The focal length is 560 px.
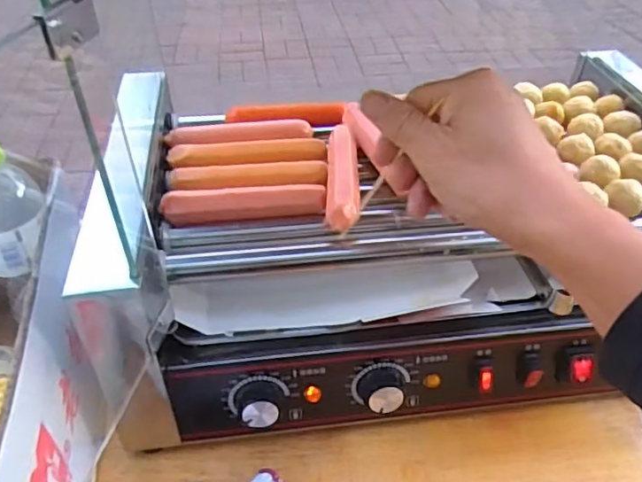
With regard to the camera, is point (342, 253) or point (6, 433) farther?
point (342, 253)

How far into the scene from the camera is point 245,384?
0.475 m

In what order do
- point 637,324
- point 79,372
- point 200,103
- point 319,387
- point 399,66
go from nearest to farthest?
point 637,324
point 79,372
point 319,387
point 200,103
point 399,66

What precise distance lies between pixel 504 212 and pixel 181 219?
10.51 inches

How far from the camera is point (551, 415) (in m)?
0.545

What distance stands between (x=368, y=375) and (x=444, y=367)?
7.1 cm

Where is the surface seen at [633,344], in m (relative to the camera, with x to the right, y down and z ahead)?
(0.152, 0.050, 0.275)

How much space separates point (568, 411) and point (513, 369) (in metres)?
0.097

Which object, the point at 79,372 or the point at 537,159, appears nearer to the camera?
the point at 537,159

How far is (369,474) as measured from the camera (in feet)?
1.656

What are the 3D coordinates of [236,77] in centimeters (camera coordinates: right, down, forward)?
(-36.0, -69.8, 241.0)

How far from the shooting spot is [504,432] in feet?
1.745

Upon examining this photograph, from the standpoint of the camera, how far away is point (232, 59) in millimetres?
2520

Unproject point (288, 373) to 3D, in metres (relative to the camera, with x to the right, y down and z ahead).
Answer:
(-0.028, 0.112, 0.479)

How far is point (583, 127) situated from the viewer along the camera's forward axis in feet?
1.823

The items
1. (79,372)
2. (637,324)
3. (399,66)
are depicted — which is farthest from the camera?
(399,66)

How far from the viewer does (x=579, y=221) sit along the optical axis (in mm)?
280

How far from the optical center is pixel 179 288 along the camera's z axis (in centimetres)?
49.9

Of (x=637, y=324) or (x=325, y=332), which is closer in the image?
(x=637, y=324)

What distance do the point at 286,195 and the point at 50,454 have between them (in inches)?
10.06

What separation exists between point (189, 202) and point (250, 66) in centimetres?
214.7

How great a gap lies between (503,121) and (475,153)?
25mm

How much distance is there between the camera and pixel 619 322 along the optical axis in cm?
27.9
